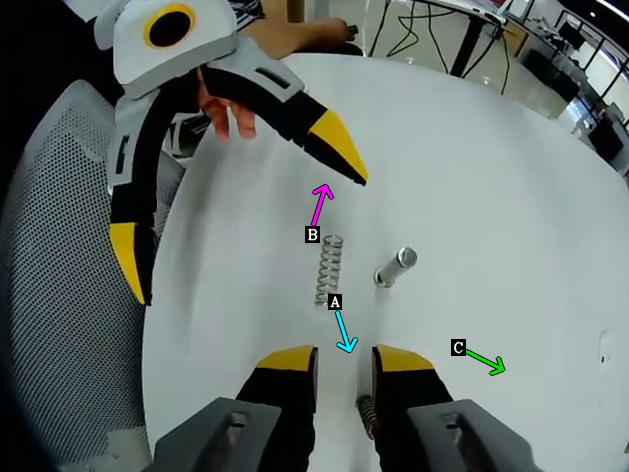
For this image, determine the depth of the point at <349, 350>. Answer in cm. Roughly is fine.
Approximately 16 cm.

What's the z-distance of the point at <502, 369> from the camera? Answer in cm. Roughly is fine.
Approximately 13 cm.

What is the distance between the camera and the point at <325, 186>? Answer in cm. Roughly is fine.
Approximately 21 cm.

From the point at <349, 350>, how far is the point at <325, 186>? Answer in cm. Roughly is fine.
Approximately 14 cm.

